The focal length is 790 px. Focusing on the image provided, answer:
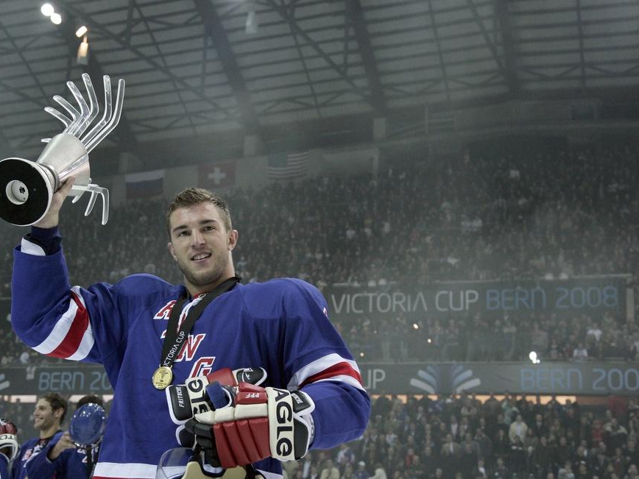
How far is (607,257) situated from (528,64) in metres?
7.36

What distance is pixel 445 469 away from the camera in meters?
14.6

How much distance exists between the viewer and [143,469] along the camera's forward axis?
2.00 metres

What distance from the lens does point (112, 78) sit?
2452cm

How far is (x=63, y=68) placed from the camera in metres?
23.6

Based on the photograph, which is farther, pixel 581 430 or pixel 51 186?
pixel 581 430

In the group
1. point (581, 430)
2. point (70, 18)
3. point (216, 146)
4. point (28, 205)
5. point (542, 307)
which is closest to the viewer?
point (28, 205)

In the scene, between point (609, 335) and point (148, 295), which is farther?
point (609, 335)

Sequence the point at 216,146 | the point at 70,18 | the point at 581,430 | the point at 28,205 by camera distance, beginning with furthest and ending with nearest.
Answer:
the point at 216,146
the point at 70,18
the point at 581,430
the point at 28,205

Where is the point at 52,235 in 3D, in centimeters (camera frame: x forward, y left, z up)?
(218, 74, 1)

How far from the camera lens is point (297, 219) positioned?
24.1 meters

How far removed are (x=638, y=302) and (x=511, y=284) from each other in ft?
9.28

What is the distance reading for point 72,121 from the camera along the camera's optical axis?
241cm

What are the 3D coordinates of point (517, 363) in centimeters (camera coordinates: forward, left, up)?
(1707, -423, -267)

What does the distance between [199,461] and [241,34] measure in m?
21.6

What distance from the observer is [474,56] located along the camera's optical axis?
2313 cm

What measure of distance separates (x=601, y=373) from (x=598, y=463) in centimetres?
290

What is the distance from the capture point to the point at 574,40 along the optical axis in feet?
73.5

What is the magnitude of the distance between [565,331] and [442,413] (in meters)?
3.63

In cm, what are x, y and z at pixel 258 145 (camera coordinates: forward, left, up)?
(2666, 208, 318)

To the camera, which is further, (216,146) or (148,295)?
(216,146)

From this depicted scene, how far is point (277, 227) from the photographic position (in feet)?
78.8

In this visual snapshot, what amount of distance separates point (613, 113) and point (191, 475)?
2474cm
